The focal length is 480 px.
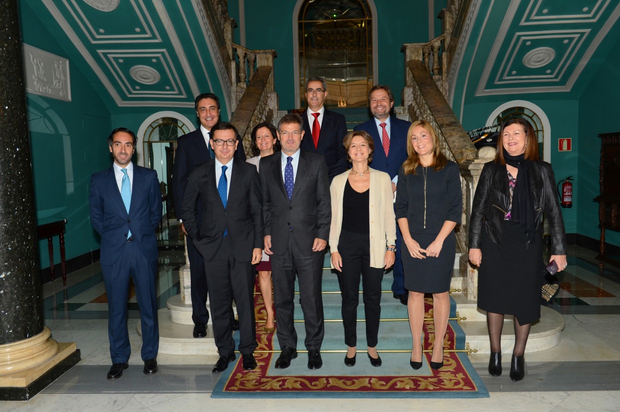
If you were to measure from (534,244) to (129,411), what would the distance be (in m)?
2.77

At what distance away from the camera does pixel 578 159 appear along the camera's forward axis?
8.26m

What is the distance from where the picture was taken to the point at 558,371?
3439mm

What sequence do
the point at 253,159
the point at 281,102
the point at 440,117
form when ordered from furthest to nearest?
the point at 281,102
the point at 440,117
the point at 253,159

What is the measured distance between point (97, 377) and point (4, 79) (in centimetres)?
218

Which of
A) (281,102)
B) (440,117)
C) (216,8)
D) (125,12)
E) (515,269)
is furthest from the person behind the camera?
(281,102)

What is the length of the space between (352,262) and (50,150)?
17.3 feet

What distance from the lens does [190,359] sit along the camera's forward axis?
3787 millimetres

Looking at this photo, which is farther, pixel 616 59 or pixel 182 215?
pixel 616 59

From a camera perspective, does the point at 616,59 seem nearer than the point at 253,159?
No

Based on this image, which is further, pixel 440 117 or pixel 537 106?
pixel 537 106

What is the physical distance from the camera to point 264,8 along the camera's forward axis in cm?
955

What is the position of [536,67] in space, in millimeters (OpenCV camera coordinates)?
(3446, -2111, 7352)

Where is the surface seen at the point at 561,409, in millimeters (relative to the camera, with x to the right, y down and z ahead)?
(1513, 1227, 2900)

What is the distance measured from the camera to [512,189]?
10.3 ft

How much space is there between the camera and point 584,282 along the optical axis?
5816mm

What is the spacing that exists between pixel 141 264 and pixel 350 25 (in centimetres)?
798

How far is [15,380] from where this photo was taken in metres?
3.20

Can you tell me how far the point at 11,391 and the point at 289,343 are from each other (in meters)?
1.87

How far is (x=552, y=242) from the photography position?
124 inches

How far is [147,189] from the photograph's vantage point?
11.2 ft

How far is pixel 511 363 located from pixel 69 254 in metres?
6.23

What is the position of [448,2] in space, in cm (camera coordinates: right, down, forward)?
(229, -336, 797)
